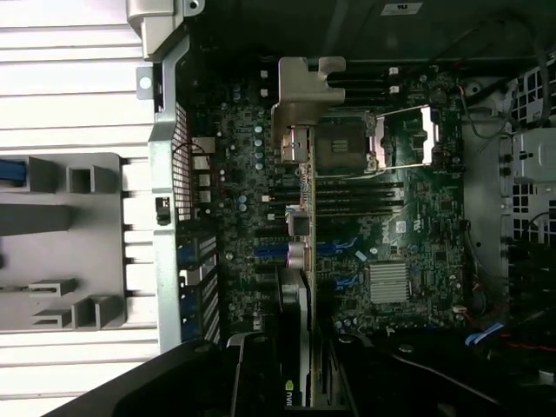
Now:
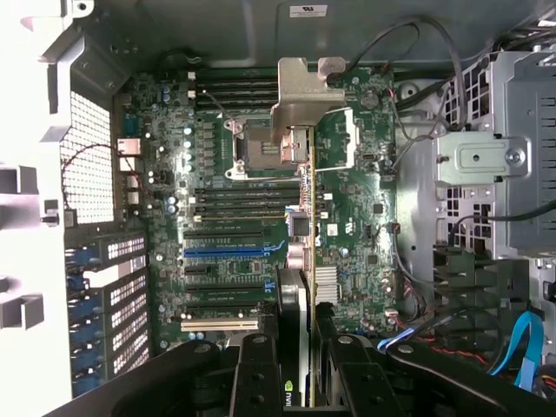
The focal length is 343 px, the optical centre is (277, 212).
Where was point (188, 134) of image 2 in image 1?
[259, 132]
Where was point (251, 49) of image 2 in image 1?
[326, 47]
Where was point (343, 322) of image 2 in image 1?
[411, 319]
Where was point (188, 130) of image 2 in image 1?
[259, 129]
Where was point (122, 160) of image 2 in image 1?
[197, 159]
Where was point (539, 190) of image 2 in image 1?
out of view
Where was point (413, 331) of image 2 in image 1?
[503, 326]
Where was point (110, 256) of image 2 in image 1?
[201, 254]
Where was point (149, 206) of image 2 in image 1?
[221, 204]
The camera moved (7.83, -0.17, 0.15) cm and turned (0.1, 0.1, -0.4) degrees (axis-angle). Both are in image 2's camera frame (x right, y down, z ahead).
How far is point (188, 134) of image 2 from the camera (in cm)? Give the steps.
In image 1: (259, 132)
Lens distortion: small
Without the rotation = (259, 132) rotated by (-0.1, -0.1, 0.4) degrees = (259, 132)
Parallax in x = 259 − 188 = 71 px
Pixels from centre = 259 − 277 = -18 px
Depth = (focal length × move right − pixels from centre × move ahead) ÷ parallax = (343 × 7.83 − (-18) × 0.15) ÷ 71 = (2685.69 − (-2.7)) ÷ 71 = 2688.39 ÷ 71 = 37.9 cm
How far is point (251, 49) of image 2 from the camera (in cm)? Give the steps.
In image 1: (326, 47)
Lens distortion: small
Without the rotation = (326, 47) rotated by (-0.1, -0.1, 0.4) degrees = (326, 48)
Parallax in x = 326 − 251 = 75 px
Pixels from centre = 326 − 277 = 49 px
Depth = (focal length × move right − pixels from centre × move ahead) ÷ parallax = (343 × 7.83 − 49 × 0.15) ÷ 75 = (2685.69 − 7.35) ÷ 75 = 2678.34 ÷ 75 = 35.7 cm
